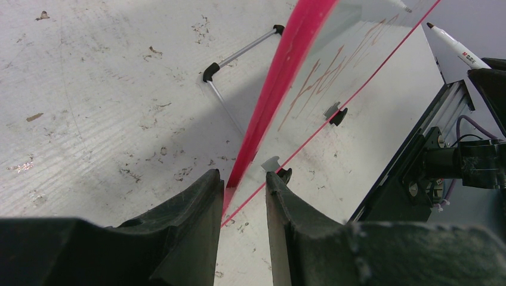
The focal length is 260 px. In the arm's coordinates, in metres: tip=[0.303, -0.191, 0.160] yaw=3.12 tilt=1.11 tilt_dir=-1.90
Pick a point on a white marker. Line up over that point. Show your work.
White marker: pixel (466, 55)
Spot straight below the gripper: (174, 177)
Error right in the picture: about 0.239 m
Error up in the picture: about 0.126 m
Picture right, in the arm's axes = (cos(yaw), sin(yaw)) = (cos(3.12), sin(3.12)) = (-1.000, 0.022)
Picture up, in the arm's axes = (-sin(yaw), cos(yaw)) = (-0.022, -1.000)
Move = error right * picture right + error up * picture up = 0.239 * (-1.000, 0.022) + 0.126 * (-0.022, -1.000) = (-0.242, -0.121) m
Goal = tip + move = (0.303, -0.191) + (-0.242, -0.121) = (0.061, -0.312) m
Distance to move = sqrt((-0.242)^2 + (-0.121)^2) = 0.271 m
Lined up to begin with (within 0.02 m)? 0.271 >= 0.02, so no
